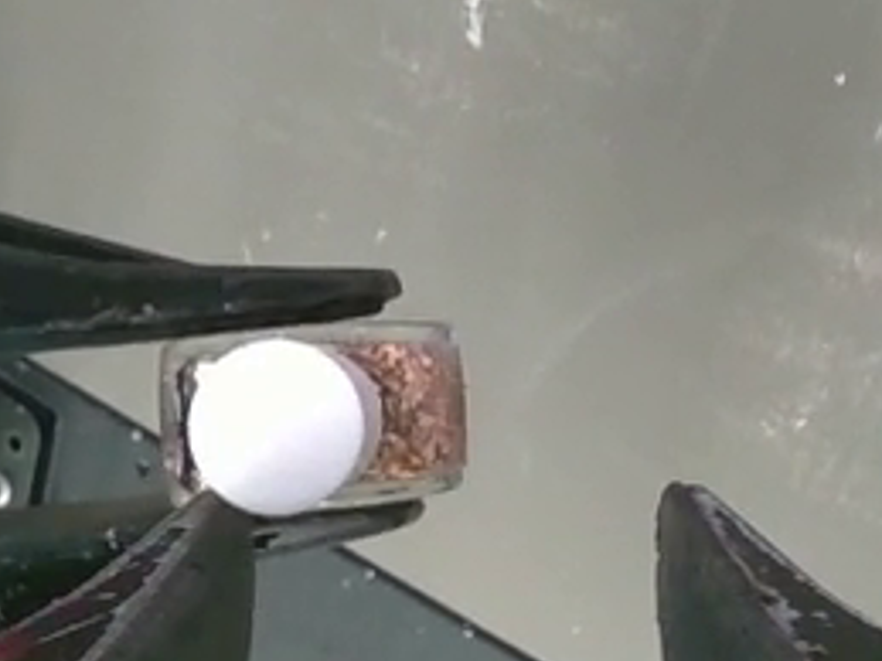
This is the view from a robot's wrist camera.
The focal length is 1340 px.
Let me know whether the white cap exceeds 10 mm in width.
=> Yes.
